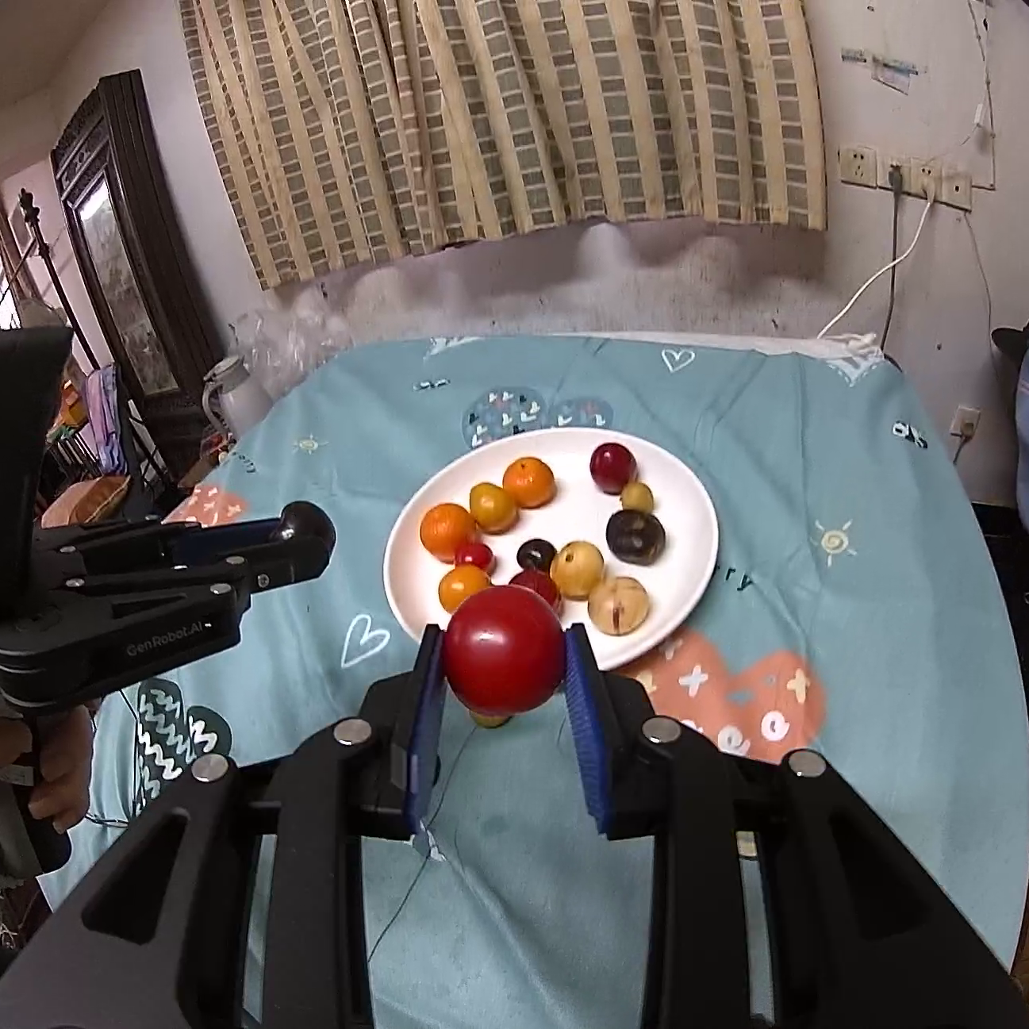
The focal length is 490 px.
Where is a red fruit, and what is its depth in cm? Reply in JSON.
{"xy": [504, 640], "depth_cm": 10.8}
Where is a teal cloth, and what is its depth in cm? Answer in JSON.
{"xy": [521, 923], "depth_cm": 19.7}
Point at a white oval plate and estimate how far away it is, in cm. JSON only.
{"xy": [675, 583], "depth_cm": 33.0}
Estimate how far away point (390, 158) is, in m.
0.811
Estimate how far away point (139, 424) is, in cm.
169.0
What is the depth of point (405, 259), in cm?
112.7
